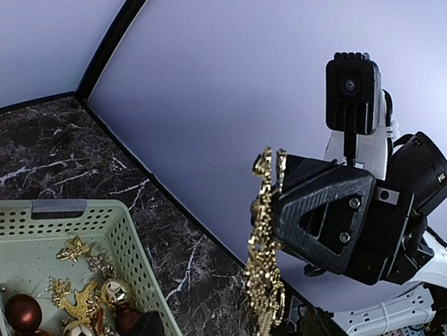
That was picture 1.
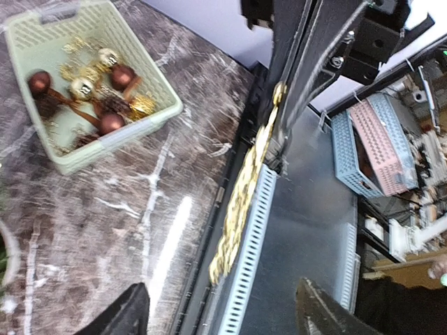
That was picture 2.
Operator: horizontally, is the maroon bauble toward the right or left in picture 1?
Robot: Left
